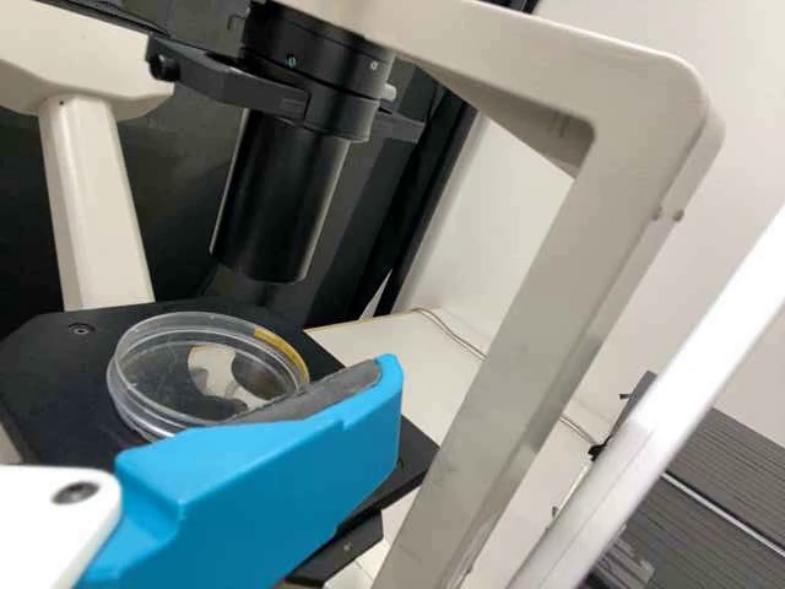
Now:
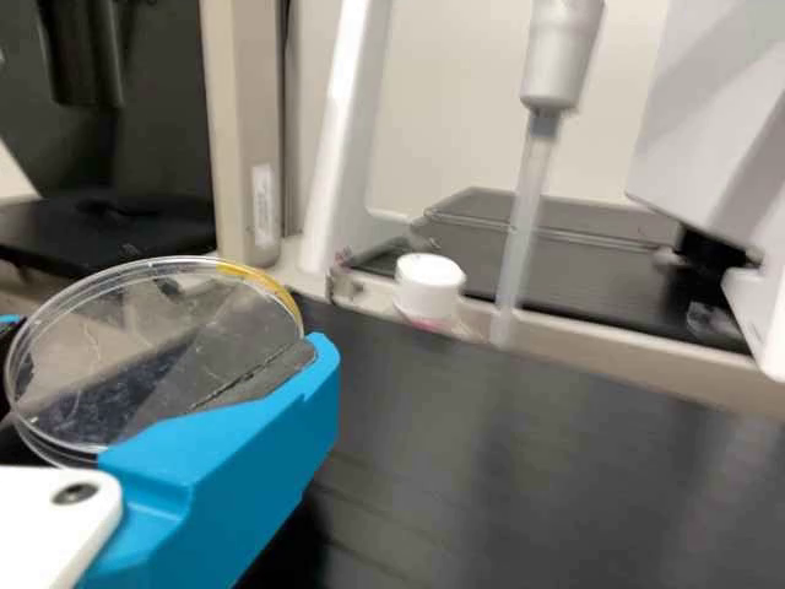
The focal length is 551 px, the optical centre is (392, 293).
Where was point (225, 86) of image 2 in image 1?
[517, 392]
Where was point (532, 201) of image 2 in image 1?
out of view
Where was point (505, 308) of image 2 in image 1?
out of view
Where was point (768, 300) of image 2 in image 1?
out of view
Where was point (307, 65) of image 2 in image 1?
[484, 149]
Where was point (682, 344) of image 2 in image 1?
out of view
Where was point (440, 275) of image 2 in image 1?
out of view
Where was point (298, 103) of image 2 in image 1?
[460, 184]
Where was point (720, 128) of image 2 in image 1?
out of view
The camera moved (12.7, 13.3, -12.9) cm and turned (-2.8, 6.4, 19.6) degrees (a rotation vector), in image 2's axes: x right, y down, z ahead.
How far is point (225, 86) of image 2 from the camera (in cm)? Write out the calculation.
In image 1: (517, 392)
Lens distortion: small
Without the rotation = (517, 392) rotated by (2.8, -6.4, -19.6) degrees = (475, 327)
Disparity in x = 475 - 225 = 250 px
Pixels from centre = 475 - 392 = 83 px
Depth = (focal length * move right - pixels from centre * move ahead) / disparity = (551 * 12.7 - 83 * (-12.9)) / 250 = (6997.7 - (-1070.7)) / 250 = 8068.4 / 250 = 32.3 cm
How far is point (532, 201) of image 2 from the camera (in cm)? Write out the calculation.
In image 1: out of view, so can't triangulate
Depth ≈ 33.9 cm
